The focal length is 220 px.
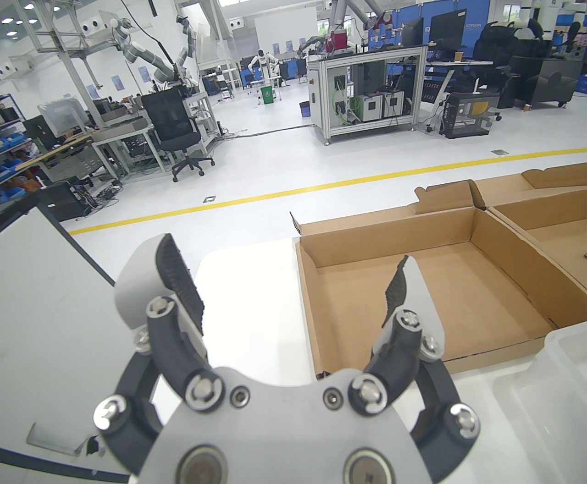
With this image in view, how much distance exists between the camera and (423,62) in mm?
2356

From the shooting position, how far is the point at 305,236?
387 millimetres

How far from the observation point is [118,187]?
10.153 feet

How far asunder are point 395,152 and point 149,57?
314.5 centimetres

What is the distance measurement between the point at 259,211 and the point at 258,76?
19.042 ft

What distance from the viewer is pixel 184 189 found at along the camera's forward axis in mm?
2599

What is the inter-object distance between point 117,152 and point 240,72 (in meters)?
4.23

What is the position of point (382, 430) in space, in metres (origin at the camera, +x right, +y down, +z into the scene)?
(0.024, 0.046, 0.052)

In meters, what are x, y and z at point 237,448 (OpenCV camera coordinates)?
(-0.011, 0.047, 0.047)

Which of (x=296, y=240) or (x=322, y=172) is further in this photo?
(x=322, y=172)

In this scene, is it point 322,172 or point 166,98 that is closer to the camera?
point 322,172

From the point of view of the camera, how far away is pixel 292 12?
4.67 metres

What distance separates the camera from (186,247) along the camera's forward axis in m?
1.74

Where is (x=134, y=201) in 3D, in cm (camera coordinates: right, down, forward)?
(-186.0, -53.1, 263.0)

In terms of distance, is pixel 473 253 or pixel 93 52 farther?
pixel 93 52

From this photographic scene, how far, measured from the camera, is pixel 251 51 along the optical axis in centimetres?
532.9

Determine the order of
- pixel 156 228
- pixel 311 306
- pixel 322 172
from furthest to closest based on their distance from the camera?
pixel 322 172
pixel 156 228
pixel 311 306

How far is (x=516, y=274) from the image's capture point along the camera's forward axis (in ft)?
0.99

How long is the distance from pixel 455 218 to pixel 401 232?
94 mm

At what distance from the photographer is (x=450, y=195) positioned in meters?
0.42

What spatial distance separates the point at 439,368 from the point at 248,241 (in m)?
1.61

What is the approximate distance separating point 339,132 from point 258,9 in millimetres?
4681

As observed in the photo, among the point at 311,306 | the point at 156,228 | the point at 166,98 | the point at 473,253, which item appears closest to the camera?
the point at 311,306
